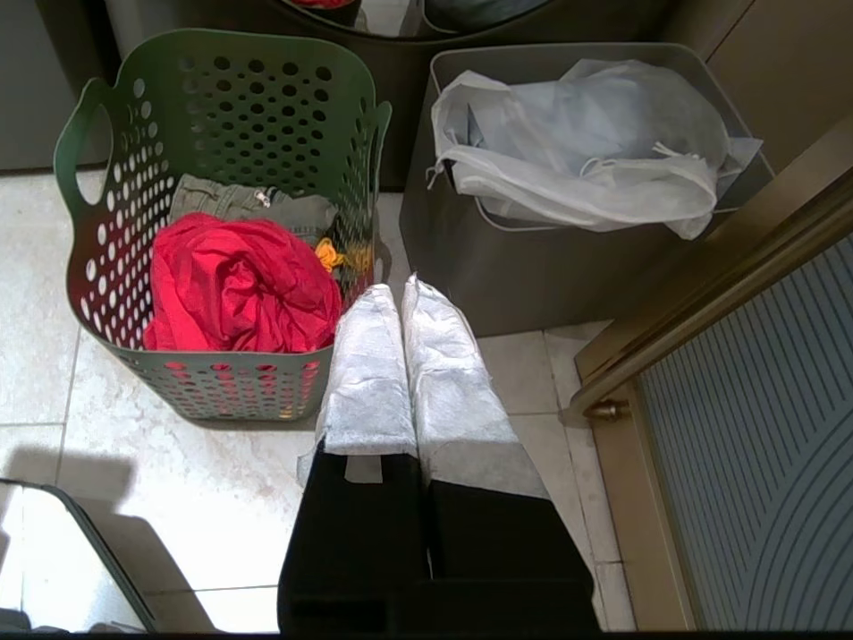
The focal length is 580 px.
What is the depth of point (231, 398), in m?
0.615
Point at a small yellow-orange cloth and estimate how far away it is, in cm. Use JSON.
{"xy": [331, 258], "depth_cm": 75.4}
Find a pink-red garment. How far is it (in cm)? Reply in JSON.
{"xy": [247, 294], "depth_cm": 65.6}
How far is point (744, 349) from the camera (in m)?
0.552
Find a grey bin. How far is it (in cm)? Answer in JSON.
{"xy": [529, 278], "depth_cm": 69.9}
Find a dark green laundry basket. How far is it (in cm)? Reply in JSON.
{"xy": [239, 108], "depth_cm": 71.9}
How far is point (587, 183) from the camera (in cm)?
55.7
